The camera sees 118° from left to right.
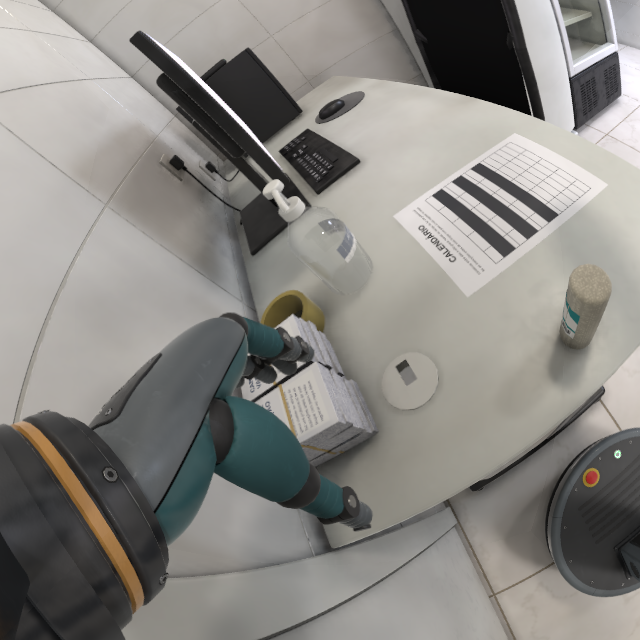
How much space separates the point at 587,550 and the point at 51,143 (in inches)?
52.56

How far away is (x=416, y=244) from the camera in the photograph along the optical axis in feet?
1.446

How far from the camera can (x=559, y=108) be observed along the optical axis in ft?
2.977

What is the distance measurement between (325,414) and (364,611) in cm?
28.0

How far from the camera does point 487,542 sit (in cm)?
69.8

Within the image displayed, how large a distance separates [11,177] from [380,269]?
52.7 cm

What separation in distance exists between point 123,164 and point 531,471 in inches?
52.27

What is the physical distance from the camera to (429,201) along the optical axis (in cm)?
46.4

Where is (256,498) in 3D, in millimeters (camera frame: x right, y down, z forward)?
(-68, 191, 291)

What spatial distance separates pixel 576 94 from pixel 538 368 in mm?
1700

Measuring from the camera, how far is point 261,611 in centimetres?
17.5

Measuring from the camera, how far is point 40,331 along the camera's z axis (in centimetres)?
18.9

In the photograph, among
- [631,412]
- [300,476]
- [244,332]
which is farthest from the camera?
[631,412]

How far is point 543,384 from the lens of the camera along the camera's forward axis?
10.28 inches

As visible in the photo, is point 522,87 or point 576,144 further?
point 522,87

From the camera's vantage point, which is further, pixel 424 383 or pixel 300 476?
pixel 424 383

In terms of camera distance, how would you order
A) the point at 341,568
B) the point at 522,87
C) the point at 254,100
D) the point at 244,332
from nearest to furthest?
the point at 244,332, the point at 341,568, the point at 522,87, the point at 254,100

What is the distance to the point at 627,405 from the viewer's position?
2.016ft

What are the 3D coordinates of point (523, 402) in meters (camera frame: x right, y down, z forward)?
(0.210, 0.085, 0.267)

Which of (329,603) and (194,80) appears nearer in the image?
(329,603)

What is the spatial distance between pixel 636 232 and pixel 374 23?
1.630 meters

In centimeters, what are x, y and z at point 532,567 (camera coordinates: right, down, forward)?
(64.1, 74.7, 57.1)

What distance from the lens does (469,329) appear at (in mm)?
339
